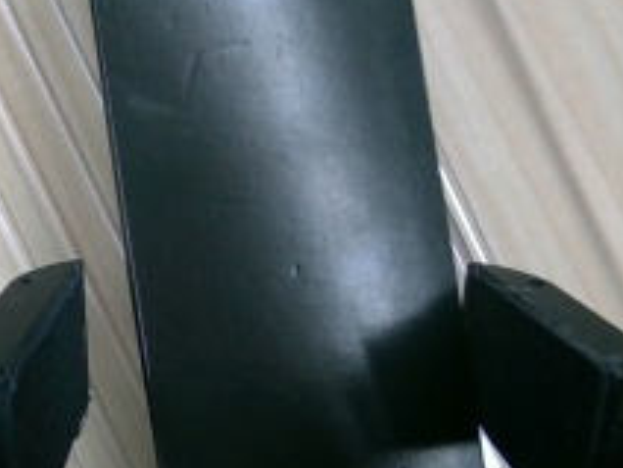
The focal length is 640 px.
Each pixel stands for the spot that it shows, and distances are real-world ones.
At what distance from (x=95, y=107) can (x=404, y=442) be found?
102mm

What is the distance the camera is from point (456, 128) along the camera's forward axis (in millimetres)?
170

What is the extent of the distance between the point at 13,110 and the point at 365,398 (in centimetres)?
10.4

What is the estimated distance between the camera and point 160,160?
0.280 ft

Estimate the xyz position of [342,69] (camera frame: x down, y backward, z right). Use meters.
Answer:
(-0.023, -0.092, 0.004)

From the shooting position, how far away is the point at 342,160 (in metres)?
0.091

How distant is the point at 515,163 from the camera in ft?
0.569

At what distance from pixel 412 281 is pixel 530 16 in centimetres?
11.5

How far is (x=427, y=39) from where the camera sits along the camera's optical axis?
0.169 metres

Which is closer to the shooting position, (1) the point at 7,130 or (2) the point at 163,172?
(2) the point at 163,172

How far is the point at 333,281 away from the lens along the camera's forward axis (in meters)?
0.089

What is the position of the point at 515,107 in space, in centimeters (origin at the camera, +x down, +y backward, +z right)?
(-3.2, -17.5, 5.1)

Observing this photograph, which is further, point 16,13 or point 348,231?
point 16,13

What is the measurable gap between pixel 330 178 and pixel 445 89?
0.090 m

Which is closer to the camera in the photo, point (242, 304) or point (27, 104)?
point (242, 304)

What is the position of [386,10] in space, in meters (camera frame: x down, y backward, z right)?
(-0.032, -0.094, 0.010)

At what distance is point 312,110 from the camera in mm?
91

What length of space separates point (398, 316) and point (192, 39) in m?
0.048

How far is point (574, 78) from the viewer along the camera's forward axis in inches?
7.10

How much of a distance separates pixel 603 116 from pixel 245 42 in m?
0.126

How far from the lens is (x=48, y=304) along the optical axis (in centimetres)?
7.9
